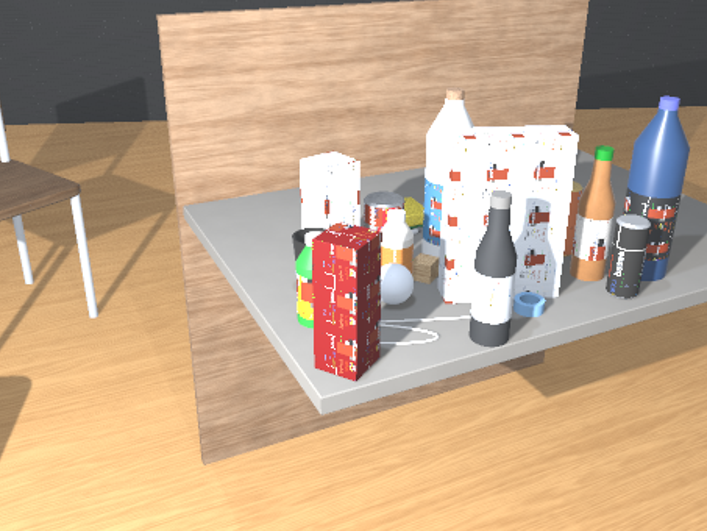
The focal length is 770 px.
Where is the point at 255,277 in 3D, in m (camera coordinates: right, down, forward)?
(-0.170, 0.020, 1.337)

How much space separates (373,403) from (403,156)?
0.695 m

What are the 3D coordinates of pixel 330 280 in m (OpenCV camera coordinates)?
(-0.031, 0.019, 1.011)

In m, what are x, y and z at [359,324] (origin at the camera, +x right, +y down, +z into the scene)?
(0.008, 0.078, 1.027)

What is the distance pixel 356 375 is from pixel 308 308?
0.161 m

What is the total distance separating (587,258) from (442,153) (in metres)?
0.308

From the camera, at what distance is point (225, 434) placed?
1923 mm

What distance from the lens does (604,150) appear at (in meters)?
1.236

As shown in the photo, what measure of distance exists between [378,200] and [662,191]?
478 mm

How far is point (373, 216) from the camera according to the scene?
1.354 meters

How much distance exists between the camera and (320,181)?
1257mm

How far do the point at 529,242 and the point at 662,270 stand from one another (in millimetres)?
279

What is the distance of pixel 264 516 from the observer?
178.1 centimetres

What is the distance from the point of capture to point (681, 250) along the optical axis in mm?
1435

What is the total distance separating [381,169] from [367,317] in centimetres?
81.4

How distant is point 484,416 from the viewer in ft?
6.900

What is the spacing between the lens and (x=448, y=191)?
1.183 metres

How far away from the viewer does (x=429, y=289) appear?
1.297m
